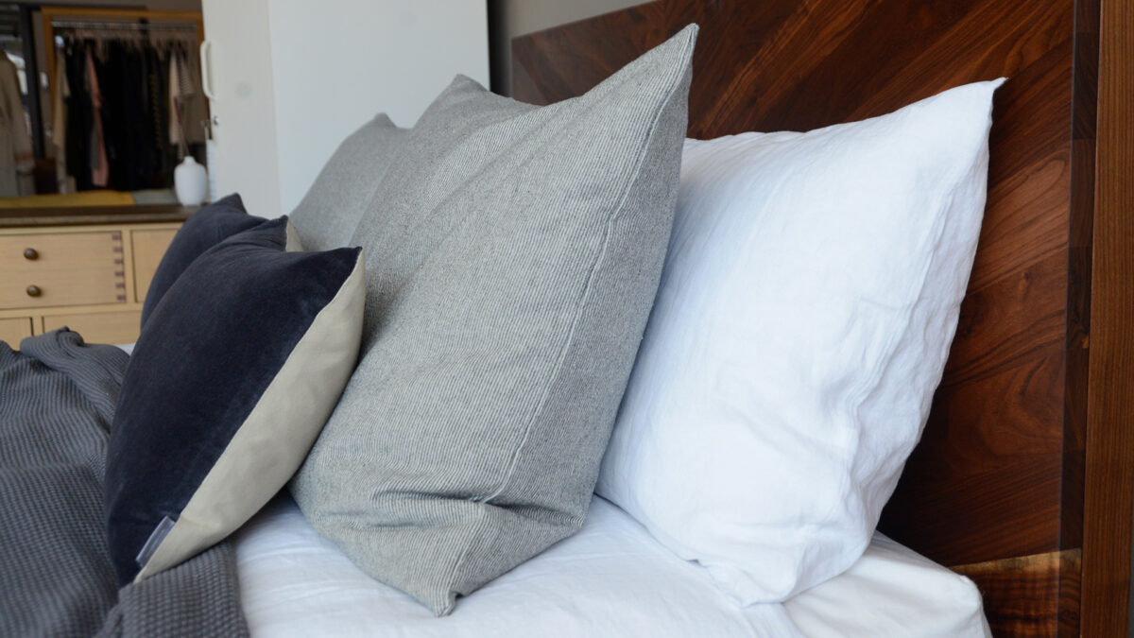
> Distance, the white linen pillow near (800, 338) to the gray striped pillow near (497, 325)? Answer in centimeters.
My estimate is 29.6cm.
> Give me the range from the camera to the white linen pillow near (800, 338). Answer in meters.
Looks like 1.336m.
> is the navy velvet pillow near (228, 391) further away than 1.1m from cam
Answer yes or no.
Yes
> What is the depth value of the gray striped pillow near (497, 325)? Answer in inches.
52.5in or so.
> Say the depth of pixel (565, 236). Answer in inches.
About 52.4in.
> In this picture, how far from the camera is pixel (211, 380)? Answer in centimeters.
Roughly 135.2cm.
